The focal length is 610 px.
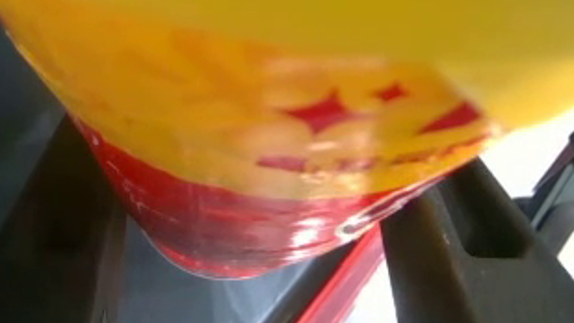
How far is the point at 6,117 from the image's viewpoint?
0.263 m

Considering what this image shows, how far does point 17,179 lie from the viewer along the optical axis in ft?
0.864

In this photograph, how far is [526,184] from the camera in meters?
0.447

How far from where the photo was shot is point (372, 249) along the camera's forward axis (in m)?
0.272
